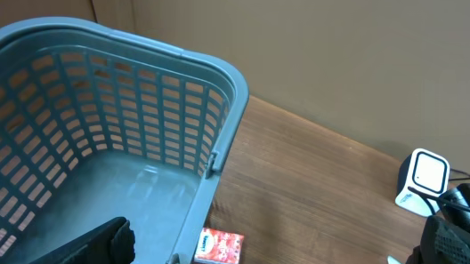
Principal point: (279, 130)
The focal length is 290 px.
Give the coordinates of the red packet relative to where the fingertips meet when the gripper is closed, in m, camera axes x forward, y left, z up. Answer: 0.380, 0.097, -0.158
